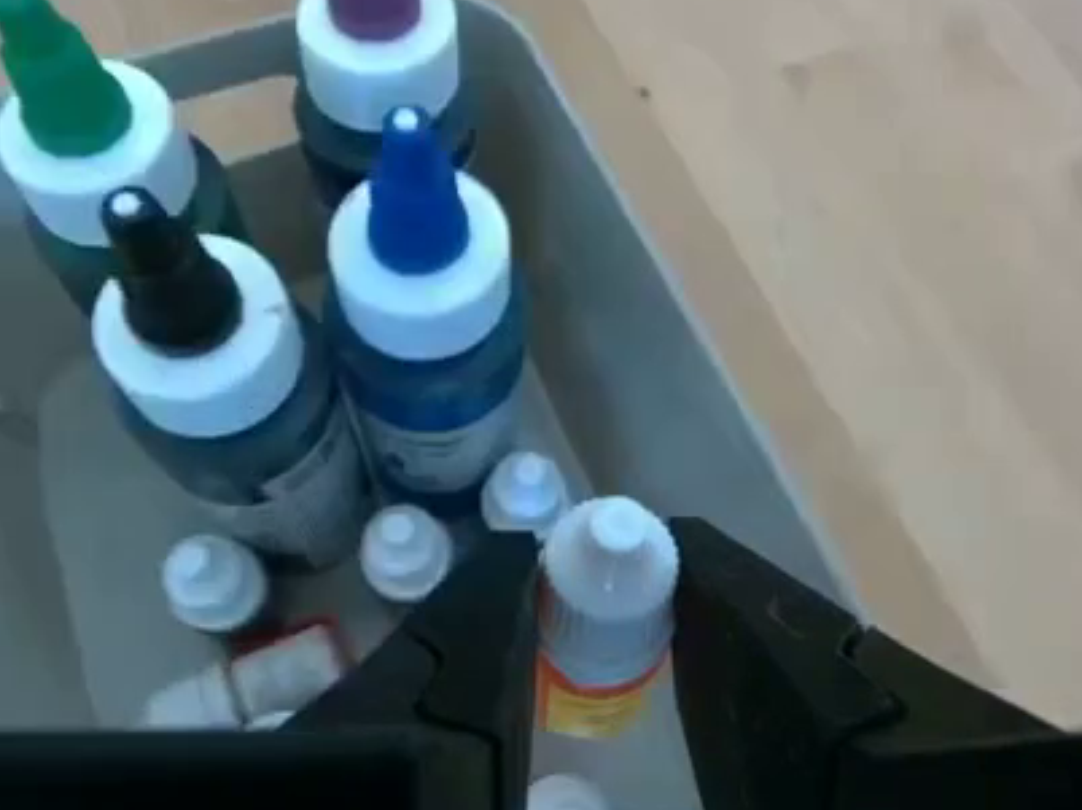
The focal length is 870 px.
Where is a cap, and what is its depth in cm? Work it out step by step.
Pixel: (216, 574)
Opposite edges: (162, 583), (267, 583)
Span in pixels = 267 - 162 = 105 px
Real span ~ 1.9 cm
Distance from the camera = focal length * real span / span in pixels = 870 * 1.9 / 105 = 15.7 cm
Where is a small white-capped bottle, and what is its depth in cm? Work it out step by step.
Pixel: (407, 542)
Opposite edges: (370, 585), (437, 519)
Span in pixels = sqrt((437 - 370)**2 + (585 - 519)**2) = 94 px
Real span ~ 1.8 cm
Distance from the camera = focal length * real span / span in pixels = 870 * 1.8 / 94 = 16.7 cm
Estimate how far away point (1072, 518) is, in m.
0.217
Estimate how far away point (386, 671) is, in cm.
6.7
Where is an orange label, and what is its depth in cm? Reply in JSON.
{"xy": [585, 711], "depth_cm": 10.7}
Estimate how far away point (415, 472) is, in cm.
17.1
